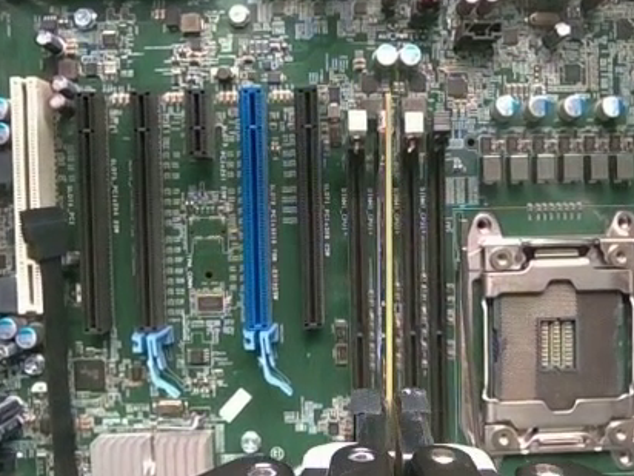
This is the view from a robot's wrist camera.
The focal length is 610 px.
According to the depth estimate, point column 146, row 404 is 243 millimeters from the camera.
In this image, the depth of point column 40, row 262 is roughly 221 millimeters.
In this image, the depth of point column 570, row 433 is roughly 235 millimeters.
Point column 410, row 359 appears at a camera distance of 237 millimeters.
